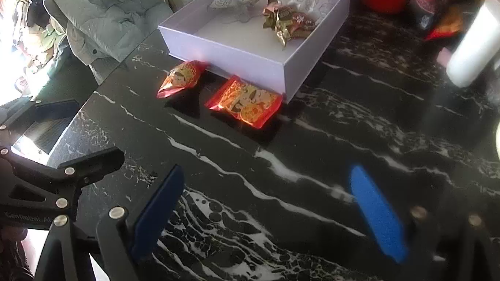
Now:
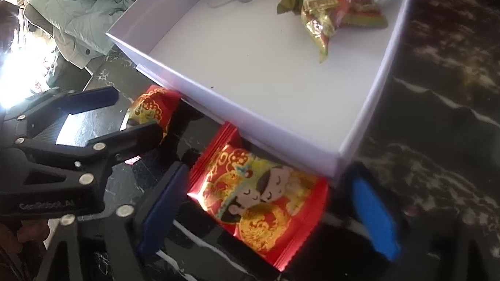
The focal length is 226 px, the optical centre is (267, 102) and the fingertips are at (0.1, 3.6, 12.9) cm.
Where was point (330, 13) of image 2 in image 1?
[288, 27]
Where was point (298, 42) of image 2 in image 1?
[272, 43]
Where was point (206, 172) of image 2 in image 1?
[223, 93]
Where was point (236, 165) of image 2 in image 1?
[240, 87]
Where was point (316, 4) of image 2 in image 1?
[282, 23]
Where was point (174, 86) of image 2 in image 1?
[205, 56]
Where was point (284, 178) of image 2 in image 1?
[262, 93]
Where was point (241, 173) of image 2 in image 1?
[242, 90]
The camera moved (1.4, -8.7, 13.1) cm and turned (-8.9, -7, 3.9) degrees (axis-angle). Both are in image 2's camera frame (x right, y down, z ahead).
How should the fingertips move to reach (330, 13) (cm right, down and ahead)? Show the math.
In image 1: (288, 27)
Lens distortion: small
With the camera's turn undone = (288, 27) rotated by (8.9, 7, -3.9) degrees = (312, -19)
Shift in y = -19 − 13 = -32 px
Pixels from centre = -19 − 102 = -121 px
Depth = (focal length × move down − pixels from centre × move ahead) / shift = (226 × (-8.7) − (-121) × 13.1) / (-32) = (-1966.2 − (-1585.1)) / (-32) = -381.1 / (-32) = 11.9 cm
Right of the camera ≈ 3.6 cm
Down from the camera ≈ -5.1 cm
Offset = (right, down, depth) − fingertips = (3.6, -5.1, 11.9) − (0.1, 3.6, 12.9) = (3.5, -8.7, -1.0) cm
If I closed now, would that point be between the fingertips? no
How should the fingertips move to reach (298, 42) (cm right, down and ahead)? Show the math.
In image 1: (272, 43)
Lens distortion: small
With the camera's turn undone = (272, 43) rotated by (8.9, 7, -3.9) degrees = (295, 2)
Shift in y = 2 − 42 = -40 px
Pixels from centre = 2 − 102 = -100 px
Depth = (focal length × move down − pixels from centre × move ahead) / shift = (226 × (-8.7) − (-100) × 13.1) / (-40) = (-1966.2 − (-1310)) / (-40) = -656.2 / (-40) = 16.4 cm
Right of the camera = (x − centre x) × depth / focal length = (298 − 267) × 16.4 / 226 = 2.2 cm
Down from the camera = (y − centre y) × depth / focal length = (42 − 102) × 16.4 / 226 = -4.4 cm
Offset = (right, down, depth) − fingertips = (2.2, -4.4, 16.4) − (0.1, 3.6, 12.9) = (2.1, -8.0, 3.5) cm
If I closed now, would that point be between the fingertips? no
